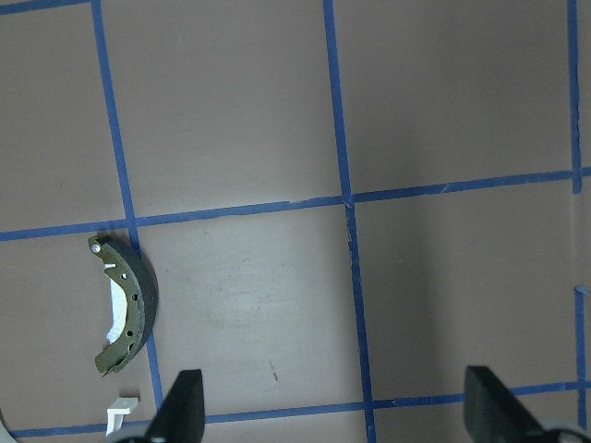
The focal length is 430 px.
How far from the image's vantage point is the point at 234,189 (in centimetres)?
46.4

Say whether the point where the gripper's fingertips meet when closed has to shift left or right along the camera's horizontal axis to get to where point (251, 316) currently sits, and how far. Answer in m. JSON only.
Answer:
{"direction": "left", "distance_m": 0.066}

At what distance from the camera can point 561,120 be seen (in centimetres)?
44.3

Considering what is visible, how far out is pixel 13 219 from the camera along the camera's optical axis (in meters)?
0.476

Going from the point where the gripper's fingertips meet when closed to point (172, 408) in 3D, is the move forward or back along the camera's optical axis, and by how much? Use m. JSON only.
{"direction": "back", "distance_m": 0.042}

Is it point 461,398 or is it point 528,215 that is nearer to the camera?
point 528,215

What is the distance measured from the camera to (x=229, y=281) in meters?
0.478

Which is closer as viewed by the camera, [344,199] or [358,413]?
[344,199]

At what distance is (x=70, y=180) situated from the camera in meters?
0.468

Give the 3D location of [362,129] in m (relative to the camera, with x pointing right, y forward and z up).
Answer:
(0.066, 0.451, 0.096)

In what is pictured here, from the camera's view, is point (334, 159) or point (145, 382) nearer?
point (334, 159)

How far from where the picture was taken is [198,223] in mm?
470

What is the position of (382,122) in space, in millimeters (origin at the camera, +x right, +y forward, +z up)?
(87, 449, 104)

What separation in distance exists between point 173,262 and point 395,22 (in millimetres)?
348

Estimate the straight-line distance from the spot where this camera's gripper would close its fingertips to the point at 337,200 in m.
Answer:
0.313

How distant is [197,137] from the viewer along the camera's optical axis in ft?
1.502

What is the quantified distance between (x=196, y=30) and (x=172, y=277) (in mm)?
266

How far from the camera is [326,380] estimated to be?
1.607 feet

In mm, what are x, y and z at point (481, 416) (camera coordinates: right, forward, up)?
(56, 132, -61)

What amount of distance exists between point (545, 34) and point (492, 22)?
2.17 inches

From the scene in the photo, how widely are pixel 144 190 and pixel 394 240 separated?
27.9 centimetres

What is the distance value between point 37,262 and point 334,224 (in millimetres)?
338

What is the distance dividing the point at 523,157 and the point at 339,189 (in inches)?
7.71

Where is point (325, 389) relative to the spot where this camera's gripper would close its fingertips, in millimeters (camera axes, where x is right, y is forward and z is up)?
(18, 331, -136)

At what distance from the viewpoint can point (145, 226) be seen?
473 mm
